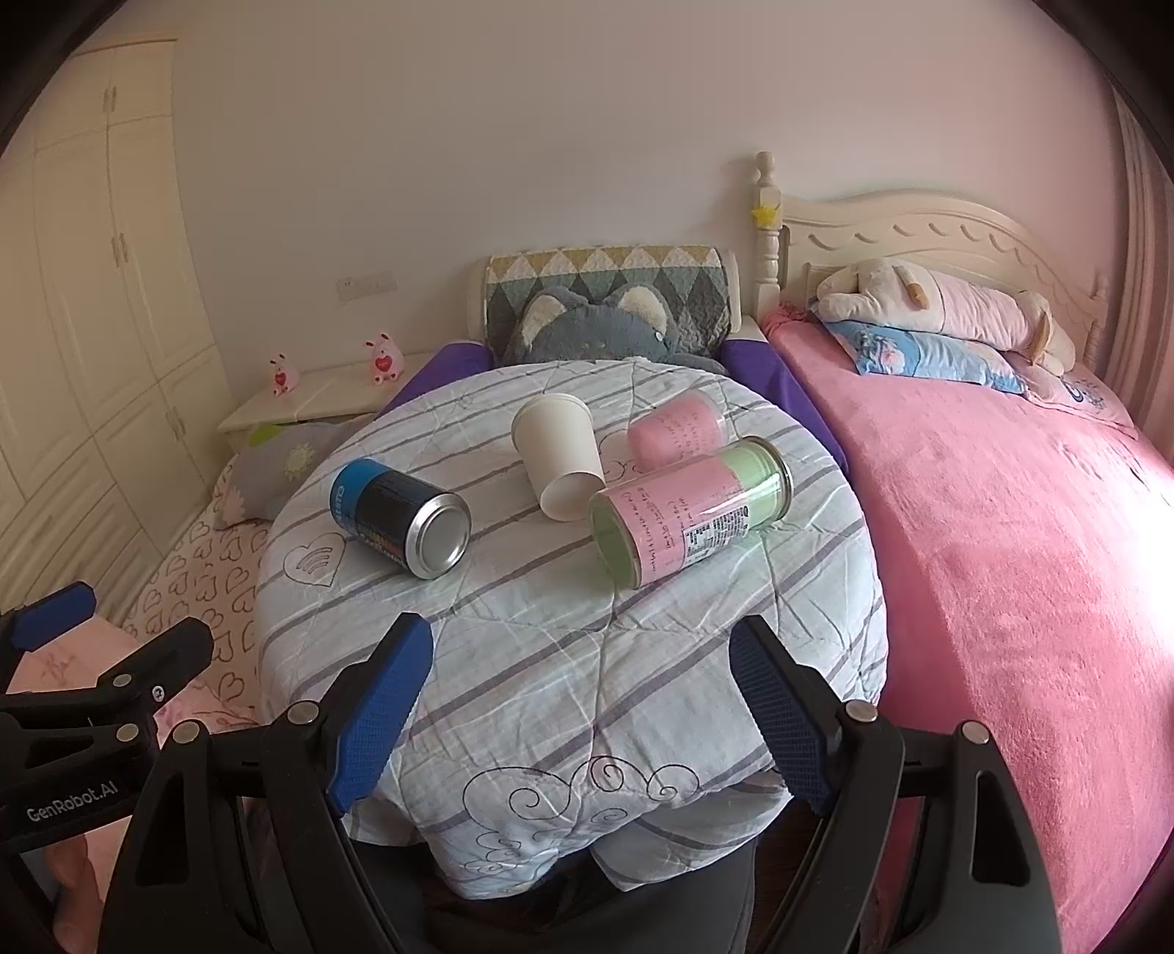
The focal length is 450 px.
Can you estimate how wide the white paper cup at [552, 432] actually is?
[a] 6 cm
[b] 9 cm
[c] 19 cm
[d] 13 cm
[a] 6 cm
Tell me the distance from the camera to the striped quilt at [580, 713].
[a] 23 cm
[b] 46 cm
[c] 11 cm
[a] 23 cm
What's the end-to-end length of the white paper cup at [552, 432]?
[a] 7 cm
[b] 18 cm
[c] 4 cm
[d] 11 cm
[d] 11 cm
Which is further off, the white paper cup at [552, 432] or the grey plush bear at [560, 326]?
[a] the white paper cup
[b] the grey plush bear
[b] the grey plush bear
